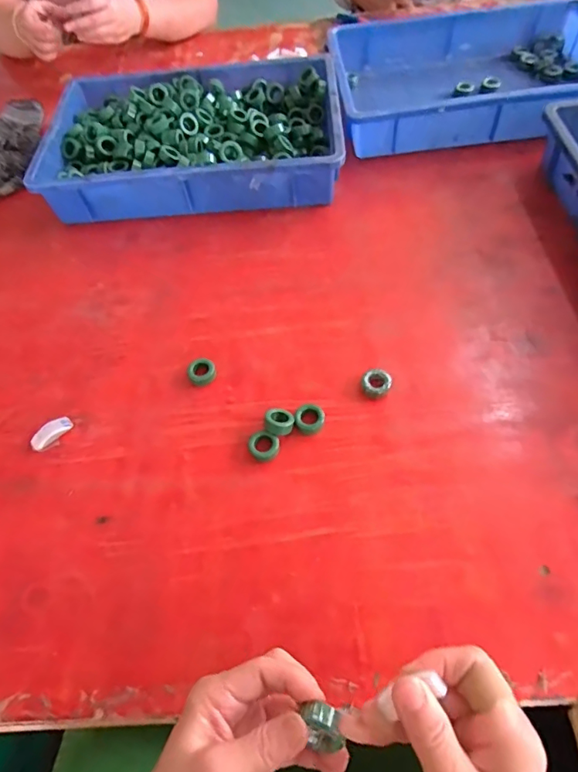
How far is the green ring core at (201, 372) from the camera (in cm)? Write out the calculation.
Opposite edges: (186, 372), (216, 372)
Real size ~ 3.4 cm
Apparent size = 216 - 186 = 30 px
Focal length ~ 480 px
Depth = focal length * real size / apparent size = 480 * 3.4 / 30 = 54.4 cm
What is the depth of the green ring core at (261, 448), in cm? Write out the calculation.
Opposite edges: (247, 446), (280, 446)
Real size ~ 3.3 cm
Apparent size = 280 - 247 = 33 px
Depth = focal length * real size / apparent size = 480 * 3.3 / 33 = 48.0 cm
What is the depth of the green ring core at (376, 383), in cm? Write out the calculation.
Opposite edges: (360, 383), (392, 383)
Real size ~ 3.5 cm
Apparent size = 392 - 360 = 32 px
Depth = focal length * real size / apparent size = 480 * 3.5 / 32 = 52.5 cm
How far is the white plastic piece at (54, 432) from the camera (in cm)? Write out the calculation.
Opposite edges: (31, 449), (69, 418)
Real size ~ 5.3 cm
Apparent size = sqrt((69 - 31)**2 + (449 - 418)**2) = 49 px
Depth = focal length * real size / apparent size = 480 * 5.3 / 49 = 51.9 cm
